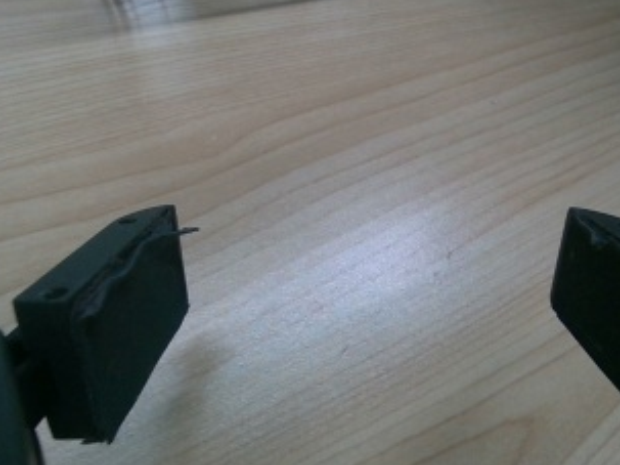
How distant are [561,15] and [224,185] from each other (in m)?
0.215

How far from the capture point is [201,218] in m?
0.146

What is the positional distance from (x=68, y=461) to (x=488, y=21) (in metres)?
0.250

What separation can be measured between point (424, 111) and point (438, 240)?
0.062m

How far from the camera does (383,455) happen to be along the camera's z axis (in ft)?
0.379

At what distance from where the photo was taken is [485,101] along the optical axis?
192 millimetres

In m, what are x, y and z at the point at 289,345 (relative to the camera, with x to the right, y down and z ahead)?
(-0.006, 0.032, 0.128)

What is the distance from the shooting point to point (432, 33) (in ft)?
0.696

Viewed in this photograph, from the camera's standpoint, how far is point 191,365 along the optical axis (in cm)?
12.3

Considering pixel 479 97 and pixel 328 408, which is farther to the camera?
pixel 479 97

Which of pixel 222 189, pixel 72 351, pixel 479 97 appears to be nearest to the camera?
pixel 72 351

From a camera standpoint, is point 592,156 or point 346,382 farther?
point 592,156

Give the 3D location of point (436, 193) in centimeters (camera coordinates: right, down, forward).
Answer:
(4.7, -1.4, 16.2)

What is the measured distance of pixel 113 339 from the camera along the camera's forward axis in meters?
0.073

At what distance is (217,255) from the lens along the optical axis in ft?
0.460

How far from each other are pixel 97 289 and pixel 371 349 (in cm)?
8.2

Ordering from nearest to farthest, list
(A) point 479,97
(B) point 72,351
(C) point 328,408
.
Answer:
(B) point 72,351 → (C) point 328,408 → (A) point 479,97

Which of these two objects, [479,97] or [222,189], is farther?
[479,97]

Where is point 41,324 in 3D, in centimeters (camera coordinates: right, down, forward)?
(-3.8, 1.3, 6.5)

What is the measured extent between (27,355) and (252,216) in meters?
0.087

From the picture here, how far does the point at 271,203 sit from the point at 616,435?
128 mm

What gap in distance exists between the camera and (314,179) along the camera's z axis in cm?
15.9

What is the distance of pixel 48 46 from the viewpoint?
0.177 m
